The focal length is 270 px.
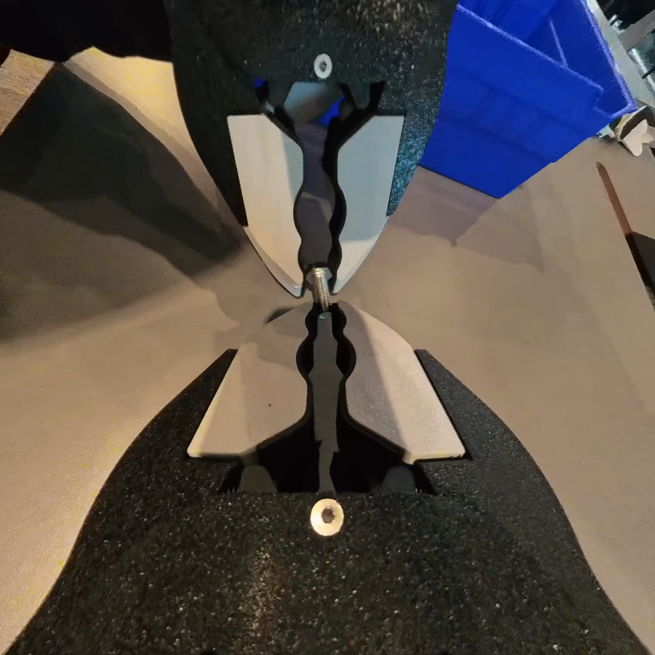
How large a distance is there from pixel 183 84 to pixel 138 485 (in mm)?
113

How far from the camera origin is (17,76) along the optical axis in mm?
174

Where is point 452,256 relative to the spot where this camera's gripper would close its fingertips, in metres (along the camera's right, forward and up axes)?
(0.109, 0.096, 0.051)

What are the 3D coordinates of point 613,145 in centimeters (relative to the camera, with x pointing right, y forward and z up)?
(44.9, 43.2, 28.6)

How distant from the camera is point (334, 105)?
220 mm

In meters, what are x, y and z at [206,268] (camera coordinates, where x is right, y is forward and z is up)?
(-0.075, 0.169, 0.036)

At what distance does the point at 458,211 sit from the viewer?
10.30 inches

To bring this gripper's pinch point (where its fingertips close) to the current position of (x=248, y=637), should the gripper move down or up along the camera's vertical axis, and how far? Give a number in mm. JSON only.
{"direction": "down", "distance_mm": 52}

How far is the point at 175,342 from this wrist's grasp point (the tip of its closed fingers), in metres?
0.085

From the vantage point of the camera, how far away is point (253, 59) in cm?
8.3

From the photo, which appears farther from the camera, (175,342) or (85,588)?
(175,342)

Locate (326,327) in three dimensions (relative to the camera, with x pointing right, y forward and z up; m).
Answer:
(-0.001, 0.180, 0.000)

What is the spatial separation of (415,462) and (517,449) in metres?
0.024

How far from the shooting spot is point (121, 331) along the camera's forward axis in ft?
0.473

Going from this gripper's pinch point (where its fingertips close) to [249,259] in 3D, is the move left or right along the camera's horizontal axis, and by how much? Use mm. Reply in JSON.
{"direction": "left", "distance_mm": 51}

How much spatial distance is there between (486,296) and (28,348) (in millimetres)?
298

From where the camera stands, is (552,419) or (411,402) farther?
(552,419)

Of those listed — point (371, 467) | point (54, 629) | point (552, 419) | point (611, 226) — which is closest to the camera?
point (54, 629)

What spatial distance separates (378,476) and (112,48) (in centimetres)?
22.6

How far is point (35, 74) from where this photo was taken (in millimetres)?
178

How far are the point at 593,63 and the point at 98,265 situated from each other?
15.86 inches

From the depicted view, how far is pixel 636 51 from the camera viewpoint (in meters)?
3.358

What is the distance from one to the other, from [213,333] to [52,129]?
0.163m

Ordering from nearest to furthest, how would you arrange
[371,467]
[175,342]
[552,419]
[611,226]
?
[371,467]
[175,342]
[552,419]
[611,226]

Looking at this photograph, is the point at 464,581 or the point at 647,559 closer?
the point at 464,581

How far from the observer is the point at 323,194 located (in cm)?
21.8

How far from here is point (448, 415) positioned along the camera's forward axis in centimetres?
7.1
